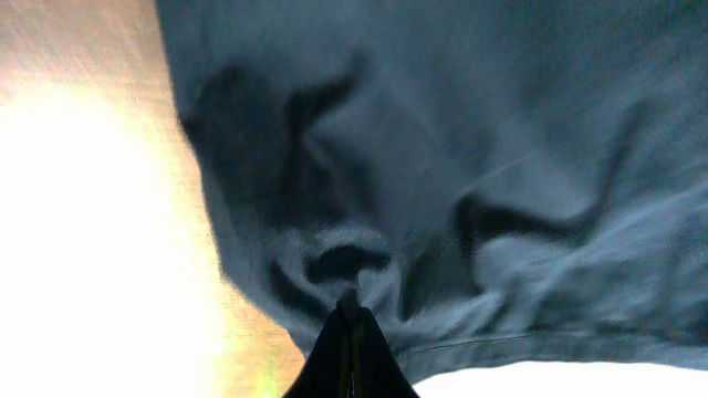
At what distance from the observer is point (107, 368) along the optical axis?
6.06 inches

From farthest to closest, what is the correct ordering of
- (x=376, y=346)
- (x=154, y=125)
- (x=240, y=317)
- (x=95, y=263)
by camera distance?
(x=240, y=317) → (x=95, y=263) → (x=154, y=125) → (x=376, y=346)

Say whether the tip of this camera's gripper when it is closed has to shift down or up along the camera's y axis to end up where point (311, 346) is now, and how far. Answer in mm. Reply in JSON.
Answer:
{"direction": "down", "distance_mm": 29}

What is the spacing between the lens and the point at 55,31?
0.076 metres

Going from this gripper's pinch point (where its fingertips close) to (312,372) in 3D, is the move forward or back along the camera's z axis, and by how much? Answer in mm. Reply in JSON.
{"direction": "back", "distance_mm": 33}

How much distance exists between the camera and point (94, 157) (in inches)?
3.70

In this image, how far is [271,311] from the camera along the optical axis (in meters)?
0.139

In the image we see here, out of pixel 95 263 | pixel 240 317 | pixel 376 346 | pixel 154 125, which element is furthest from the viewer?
pixel 240 317

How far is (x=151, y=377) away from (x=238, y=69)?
14.9cm

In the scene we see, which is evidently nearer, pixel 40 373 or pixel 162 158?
pixel 162 158

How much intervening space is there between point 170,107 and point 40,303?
9.5cm

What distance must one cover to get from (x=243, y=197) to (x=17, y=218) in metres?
0.064

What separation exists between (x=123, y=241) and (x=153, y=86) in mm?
54

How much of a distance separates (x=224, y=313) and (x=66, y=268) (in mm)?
54

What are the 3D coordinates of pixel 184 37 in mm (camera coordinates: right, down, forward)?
(-38, -37, 80)

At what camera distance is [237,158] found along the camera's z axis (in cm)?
10.3

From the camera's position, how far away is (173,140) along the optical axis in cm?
9.4

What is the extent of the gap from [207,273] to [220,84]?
0.220ft

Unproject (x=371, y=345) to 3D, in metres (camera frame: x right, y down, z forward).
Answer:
(0.003, 0.029, 0.071)

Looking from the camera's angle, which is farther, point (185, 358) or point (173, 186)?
point (185, 358)

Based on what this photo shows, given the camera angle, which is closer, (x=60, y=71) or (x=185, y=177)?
(x=60, y=71)

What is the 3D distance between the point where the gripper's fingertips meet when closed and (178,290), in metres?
0.071

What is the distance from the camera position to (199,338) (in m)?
0.147

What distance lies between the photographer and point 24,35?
0.076m

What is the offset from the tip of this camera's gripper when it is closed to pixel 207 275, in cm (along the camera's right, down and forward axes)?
(-5.1, -0.7, 3.0)

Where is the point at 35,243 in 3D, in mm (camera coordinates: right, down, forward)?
(-98, 14, 109)

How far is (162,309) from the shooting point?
0.133m
